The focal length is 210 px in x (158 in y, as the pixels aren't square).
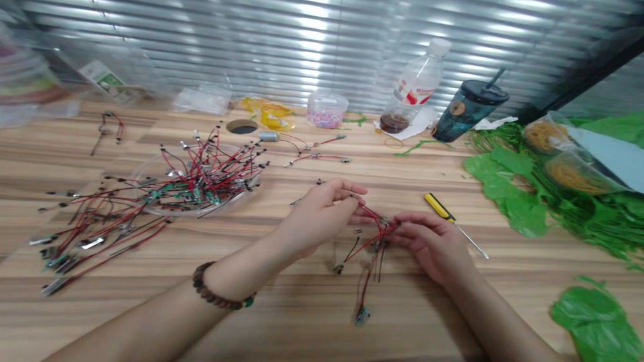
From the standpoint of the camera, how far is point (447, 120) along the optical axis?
40.0 cm

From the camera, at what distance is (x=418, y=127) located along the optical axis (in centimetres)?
45.2

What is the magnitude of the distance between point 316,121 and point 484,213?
395mm

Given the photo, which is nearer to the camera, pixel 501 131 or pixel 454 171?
pixel 454 171

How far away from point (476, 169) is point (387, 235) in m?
0.281

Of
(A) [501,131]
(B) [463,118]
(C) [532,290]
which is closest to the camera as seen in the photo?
(C) [532,290]

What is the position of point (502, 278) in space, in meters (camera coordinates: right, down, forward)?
(0.243, 0.175, 0.260)

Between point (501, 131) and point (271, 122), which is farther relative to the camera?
point (501, 131)

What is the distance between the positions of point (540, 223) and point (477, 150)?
0.229 metres

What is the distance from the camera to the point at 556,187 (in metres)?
0.348

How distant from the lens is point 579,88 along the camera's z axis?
0.359 m

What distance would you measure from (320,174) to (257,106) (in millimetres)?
262

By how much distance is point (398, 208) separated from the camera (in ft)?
1.104

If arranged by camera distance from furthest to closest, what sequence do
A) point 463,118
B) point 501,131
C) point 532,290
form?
point 501,131
point 463,118
point 532,290

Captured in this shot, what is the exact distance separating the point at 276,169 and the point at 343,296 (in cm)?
25.7

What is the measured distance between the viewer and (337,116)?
43.3 centimetres

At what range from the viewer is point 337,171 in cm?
37.3

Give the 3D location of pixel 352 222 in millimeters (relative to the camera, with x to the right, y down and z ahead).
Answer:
(37, 67, 252)

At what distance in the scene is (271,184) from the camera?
0.351m

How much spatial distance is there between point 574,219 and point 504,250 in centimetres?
19.0

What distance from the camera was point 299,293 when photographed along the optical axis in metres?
0.256

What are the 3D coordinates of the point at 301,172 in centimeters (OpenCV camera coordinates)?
(-3.5, -2.2, 36.9)

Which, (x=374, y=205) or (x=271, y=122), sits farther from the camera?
(x=271, y=122)
